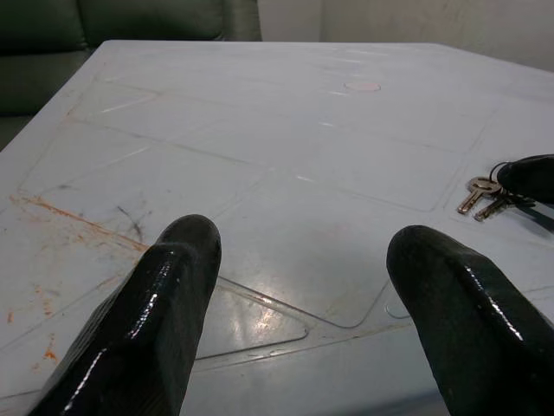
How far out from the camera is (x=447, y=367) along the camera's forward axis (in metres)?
0.07

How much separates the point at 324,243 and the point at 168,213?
0.316 feet

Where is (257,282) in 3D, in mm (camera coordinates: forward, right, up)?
(169, -11, -37)

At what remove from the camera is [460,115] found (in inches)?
15.42

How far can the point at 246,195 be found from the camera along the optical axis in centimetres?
23.8

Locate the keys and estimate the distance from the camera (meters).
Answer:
(480, 191), 0.247 meters

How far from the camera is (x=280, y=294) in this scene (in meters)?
0.16

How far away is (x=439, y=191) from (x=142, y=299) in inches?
9.08

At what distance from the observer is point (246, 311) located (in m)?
0.15

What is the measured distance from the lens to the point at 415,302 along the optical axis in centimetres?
9.0

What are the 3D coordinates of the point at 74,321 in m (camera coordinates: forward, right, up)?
(0.148, -0.086, -0.049)

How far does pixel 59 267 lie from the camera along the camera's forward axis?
0.572 feet

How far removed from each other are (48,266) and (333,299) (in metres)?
0.14

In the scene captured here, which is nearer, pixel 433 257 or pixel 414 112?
pixel 433 257

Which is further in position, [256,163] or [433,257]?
[256,163]

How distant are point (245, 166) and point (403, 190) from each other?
0.12 meters

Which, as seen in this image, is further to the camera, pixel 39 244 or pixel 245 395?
pixel 39 244

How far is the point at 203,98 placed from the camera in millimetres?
423
